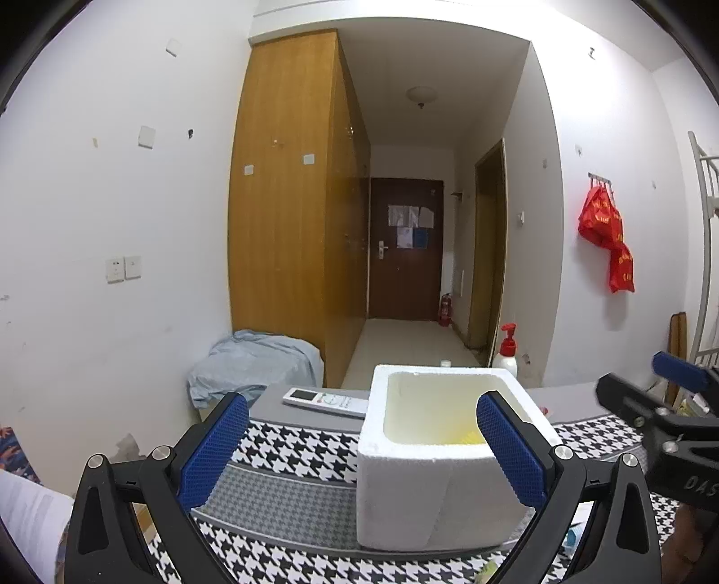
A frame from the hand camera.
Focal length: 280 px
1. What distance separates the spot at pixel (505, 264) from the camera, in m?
Its depth is about 1.93 m.
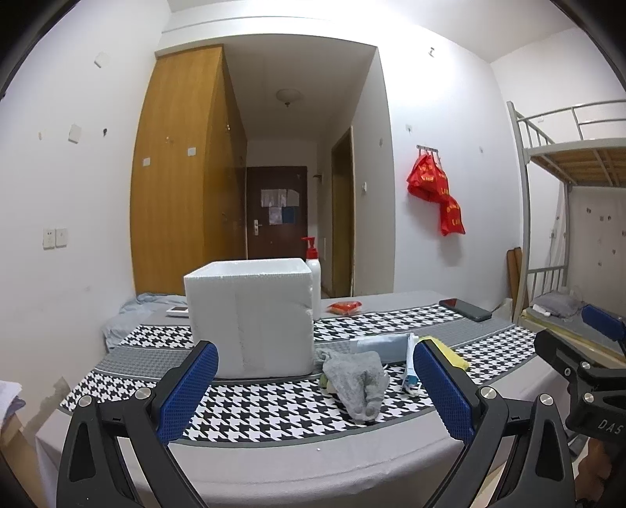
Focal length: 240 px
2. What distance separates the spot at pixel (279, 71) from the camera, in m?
Its depth is about 1.72 m.
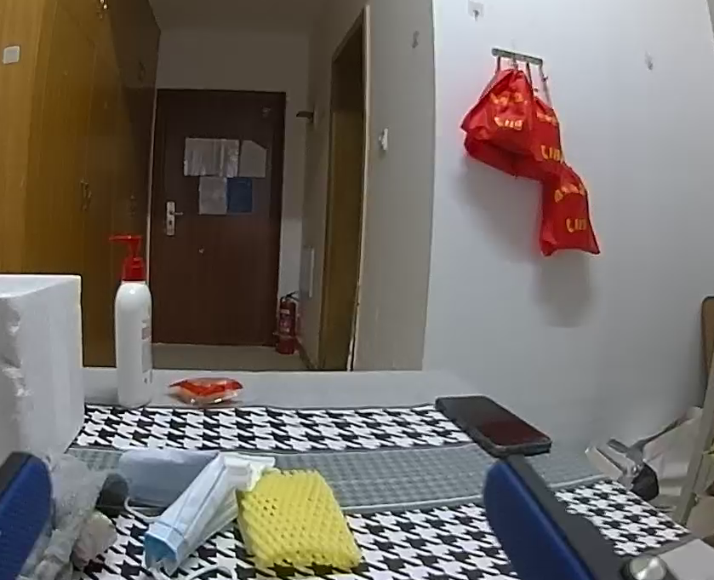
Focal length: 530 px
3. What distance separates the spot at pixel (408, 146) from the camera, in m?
Its depth is about 1.77 m.
